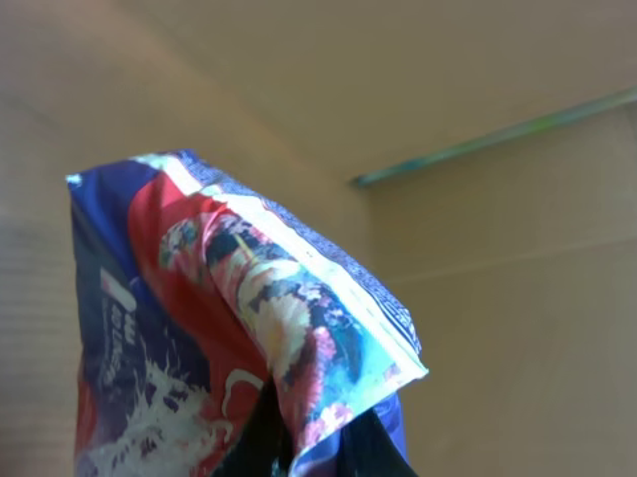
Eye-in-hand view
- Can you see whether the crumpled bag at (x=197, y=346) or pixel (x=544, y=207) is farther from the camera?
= pixel (x=544, y=207)
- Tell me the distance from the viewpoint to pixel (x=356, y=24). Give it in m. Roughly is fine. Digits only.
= 0.49
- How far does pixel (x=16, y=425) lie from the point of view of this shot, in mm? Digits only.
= 254
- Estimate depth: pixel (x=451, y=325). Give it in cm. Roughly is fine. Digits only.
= 68
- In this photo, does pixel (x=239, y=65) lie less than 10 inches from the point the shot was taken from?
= No
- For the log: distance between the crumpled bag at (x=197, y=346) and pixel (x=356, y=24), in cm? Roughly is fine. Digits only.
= 48
